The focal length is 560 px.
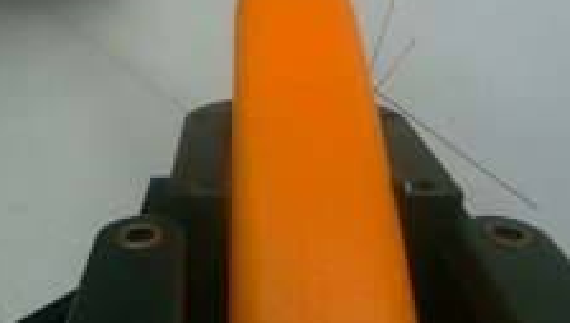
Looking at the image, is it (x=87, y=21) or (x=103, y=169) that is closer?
(x=103, y=169)

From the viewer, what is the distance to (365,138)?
0.08 metres

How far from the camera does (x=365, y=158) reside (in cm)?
8.1

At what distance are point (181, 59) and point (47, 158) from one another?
2.82 inches

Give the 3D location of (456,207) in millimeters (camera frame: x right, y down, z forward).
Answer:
(24, 6, 81)

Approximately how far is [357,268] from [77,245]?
0.15 m

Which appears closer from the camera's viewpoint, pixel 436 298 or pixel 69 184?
pixel 436 298

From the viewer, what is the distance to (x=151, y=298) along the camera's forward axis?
0.06 metres

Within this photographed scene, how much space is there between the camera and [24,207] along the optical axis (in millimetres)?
206

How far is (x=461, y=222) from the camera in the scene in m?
0.08

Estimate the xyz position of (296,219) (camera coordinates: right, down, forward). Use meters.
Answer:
(0.001, 0.008, 0.075)

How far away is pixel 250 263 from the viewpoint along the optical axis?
7.3cm

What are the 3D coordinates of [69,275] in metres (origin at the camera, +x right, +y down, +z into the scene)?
(-0.075, 0.040, 0.190)

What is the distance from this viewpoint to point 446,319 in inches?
3.11

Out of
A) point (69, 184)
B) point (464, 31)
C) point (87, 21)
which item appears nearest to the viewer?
point (69, 184)

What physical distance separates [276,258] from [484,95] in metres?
0.17

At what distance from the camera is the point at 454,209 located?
0.265 feet

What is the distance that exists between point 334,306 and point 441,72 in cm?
17.5

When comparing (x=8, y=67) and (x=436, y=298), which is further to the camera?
(x=8, y=67)

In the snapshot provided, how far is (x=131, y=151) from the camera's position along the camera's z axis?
217 millimetres

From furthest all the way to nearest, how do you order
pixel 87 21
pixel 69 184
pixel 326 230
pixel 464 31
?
pixel 87 21
pixel 464 31
pixel 69 184
pixel 326 230

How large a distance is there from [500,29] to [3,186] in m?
0.21
